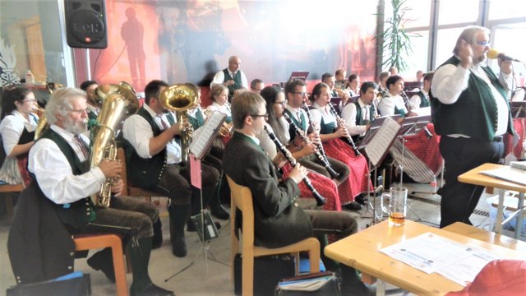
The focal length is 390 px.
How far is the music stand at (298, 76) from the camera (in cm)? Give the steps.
Endpoints: (290, 75), (308, 76)
Physical span ≈ 34.5 cm
Span in the image = sqrt((308 - 290)^2 + (76 - 75)^2) = 18 px
Depth = focal length * physical span / span in the image = 390 * 34.5 / 18 = 747.5 cm
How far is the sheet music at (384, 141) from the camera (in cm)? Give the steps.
Endpoints: (395, 120), (369, 161)
Physical span ≈ 31.7 cm
Span in the image = sqrt((395 - 369)^2 + (161 - 120)^2) = 49 px
Depth = focal length * physical span / span in the image = 390 * 31.7 / 49 = 252.3 cm
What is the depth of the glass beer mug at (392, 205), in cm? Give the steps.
Endpoints: (395, 185), (395, 225)
Physical span ≈ 18.3 cm
Span in the image = 225 - 185 = 40 px
Depth = focal length * physical span / span in the image = 390 * 18.3 / 40 = 178.4 cm
